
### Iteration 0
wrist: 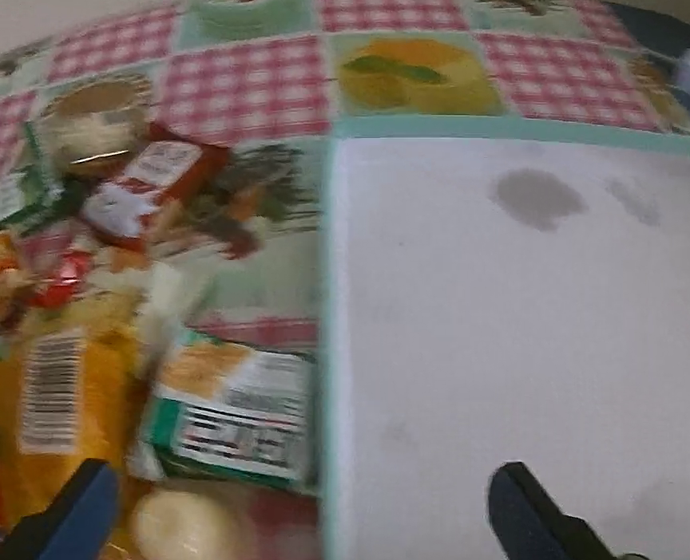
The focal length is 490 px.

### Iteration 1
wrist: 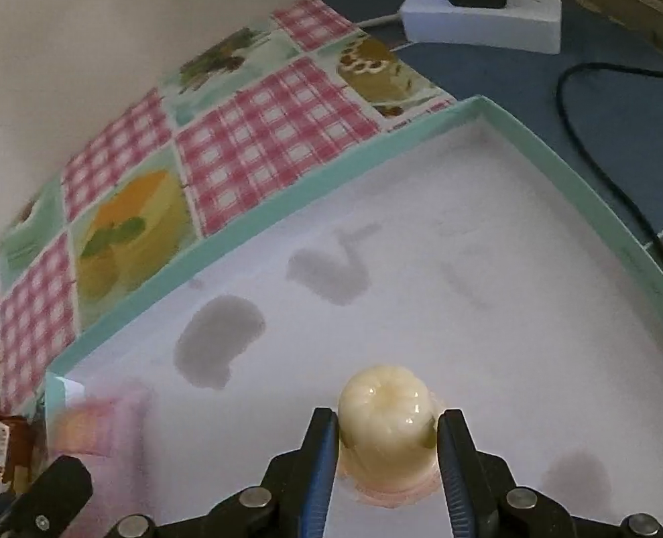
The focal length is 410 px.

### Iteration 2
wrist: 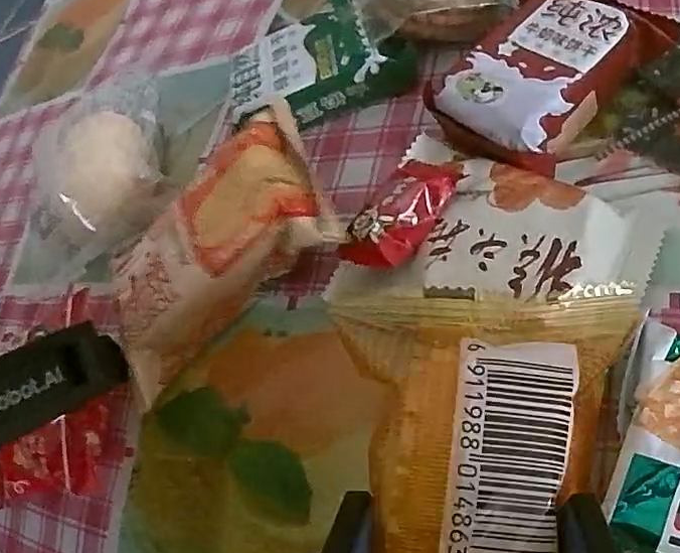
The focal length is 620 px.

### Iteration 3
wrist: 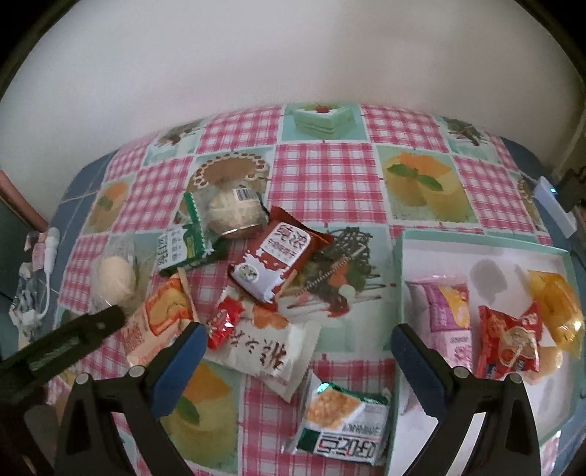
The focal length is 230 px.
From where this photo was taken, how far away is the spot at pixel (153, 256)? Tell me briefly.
The depth is 22.3cm.
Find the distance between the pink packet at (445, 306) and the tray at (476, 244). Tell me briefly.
Around 9.6cm.
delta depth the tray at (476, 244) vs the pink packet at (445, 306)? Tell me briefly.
Depth difference is 4.0cm.
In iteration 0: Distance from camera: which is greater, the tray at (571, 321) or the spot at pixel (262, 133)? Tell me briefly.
That would be the spot at pixel (262, 133).
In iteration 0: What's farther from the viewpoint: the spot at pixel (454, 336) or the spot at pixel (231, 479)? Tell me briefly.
The spot at pixel (454, 336) is more distant.
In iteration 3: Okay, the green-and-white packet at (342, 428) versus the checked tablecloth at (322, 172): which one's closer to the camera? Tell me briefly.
The green-and-white packet is closest.
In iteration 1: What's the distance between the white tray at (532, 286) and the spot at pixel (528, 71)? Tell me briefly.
They're about 16.1cm apart.
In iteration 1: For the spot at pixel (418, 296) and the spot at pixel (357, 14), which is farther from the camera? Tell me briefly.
That would be the spot at pixel (357, 14).
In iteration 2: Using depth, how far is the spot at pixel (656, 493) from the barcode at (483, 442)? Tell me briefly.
It comes to 4.5cm.
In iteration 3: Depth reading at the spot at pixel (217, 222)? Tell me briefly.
The camera is 18.6cm from the spot at pixel (217, 222).
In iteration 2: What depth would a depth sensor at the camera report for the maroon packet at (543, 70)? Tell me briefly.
It's 18.1cm away.
